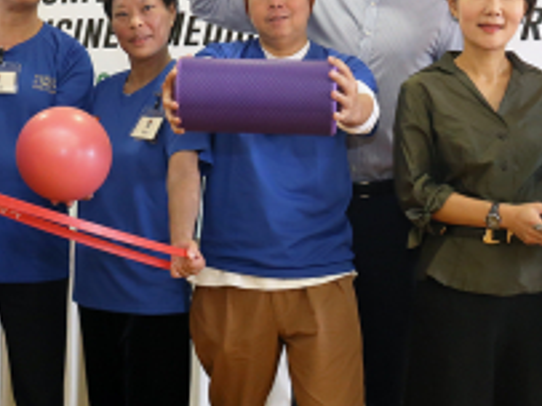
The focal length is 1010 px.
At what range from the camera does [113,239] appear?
7.89 feet

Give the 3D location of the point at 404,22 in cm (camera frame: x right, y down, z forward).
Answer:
(35, -48, 275)

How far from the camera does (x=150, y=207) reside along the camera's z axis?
8.78 feet

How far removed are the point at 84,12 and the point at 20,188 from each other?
1385 millimetres

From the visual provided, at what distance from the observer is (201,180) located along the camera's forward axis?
2.52m

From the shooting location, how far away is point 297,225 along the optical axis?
2.40 metres

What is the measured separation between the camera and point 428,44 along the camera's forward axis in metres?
2.75

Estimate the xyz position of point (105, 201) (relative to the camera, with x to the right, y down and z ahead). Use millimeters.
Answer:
(-452, -3, 2725)

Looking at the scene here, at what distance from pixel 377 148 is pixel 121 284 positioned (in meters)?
0.76

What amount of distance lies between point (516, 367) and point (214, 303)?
2.35 ft

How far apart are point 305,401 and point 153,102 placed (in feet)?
2.92

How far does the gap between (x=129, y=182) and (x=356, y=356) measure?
2.49 ft

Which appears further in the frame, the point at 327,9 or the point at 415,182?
the point at 327,9

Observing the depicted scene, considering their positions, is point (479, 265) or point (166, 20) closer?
point (479, 265)

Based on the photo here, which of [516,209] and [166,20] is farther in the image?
[166,20]

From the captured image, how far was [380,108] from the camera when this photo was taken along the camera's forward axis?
2691 mm

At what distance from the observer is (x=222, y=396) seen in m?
2.50

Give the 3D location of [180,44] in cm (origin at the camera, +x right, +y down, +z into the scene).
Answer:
(-35, -60, 382)

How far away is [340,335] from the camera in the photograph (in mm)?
2423

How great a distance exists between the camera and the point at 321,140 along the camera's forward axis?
2.43m

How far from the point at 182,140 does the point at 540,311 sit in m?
0.92
